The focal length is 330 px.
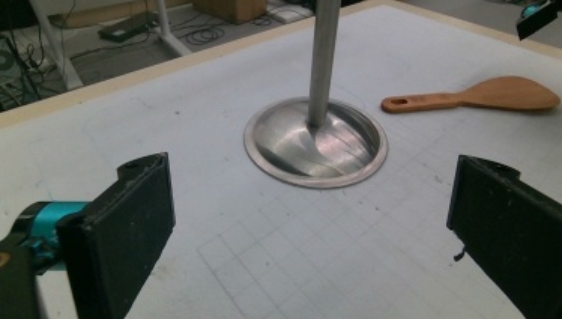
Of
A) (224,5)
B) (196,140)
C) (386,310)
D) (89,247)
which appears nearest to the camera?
(89,247)

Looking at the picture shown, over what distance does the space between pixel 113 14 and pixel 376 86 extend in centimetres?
234.7

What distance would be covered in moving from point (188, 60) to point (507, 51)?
0.50 meters

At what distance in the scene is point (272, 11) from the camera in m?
2.35

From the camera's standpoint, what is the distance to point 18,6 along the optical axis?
2.06 meters

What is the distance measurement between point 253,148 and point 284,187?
59 mm

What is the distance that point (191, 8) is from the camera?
8.116 ft

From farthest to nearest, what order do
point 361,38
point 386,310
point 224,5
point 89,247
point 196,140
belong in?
point 224,5 → point 361,38 → point 196,140 → point 386,310 → point 89,247

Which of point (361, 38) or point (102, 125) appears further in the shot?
point (361, 38)

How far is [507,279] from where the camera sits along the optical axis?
7.4 centimetres

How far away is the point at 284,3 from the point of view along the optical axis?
2.48m

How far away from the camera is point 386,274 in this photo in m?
0.24

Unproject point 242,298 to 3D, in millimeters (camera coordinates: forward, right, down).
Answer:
(221, -26, 94)

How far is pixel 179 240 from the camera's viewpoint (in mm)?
254

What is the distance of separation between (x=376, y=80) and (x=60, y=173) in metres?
0.38

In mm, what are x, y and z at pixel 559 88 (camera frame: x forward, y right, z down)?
(435, 374, -96)

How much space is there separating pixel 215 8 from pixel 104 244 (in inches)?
99.66

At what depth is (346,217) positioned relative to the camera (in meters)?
0.27

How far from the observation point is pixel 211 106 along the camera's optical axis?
38.9 cm

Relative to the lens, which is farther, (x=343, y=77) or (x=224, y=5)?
(x=224, y=5)

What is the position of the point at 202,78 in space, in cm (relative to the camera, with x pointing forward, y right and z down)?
(43.7, -10.7, -10.9)

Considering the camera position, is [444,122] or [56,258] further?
[444,122]

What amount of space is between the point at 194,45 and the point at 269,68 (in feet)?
5.62
